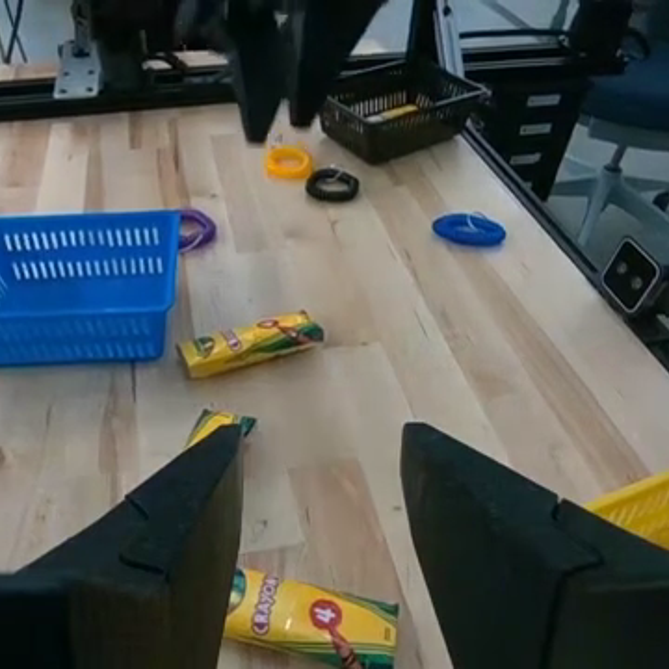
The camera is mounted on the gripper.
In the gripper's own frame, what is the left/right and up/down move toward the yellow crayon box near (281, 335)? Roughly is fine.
The alignment correction needed for the yellow crayon box near (281, 335) in the gripper's own frame is 0.01 meters to the left and 0.08 meters down.

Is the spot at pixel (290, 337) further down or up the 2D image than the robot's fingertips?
The spot at pixel (290, 337) is further up in the 2D image.

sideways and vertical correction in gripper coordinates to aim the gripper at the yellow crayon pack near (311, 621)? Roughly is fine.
To line the gripper up with the yellow crayon pack near (311, 621) in its own frame, it should move 0.01 meters to the right and 0.16 meters down.

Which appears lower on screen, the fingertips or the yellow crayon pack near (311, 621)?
The yellow crayon pack near (311, 621) is lower in the photo.

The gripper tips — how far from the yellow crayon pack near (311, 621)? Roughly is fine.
The fingertips are 0.20 meters from the yellow crayon pack near (311, 621).

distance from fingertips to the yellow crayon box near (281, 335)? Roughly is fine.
My estimate: 0.30 meters.

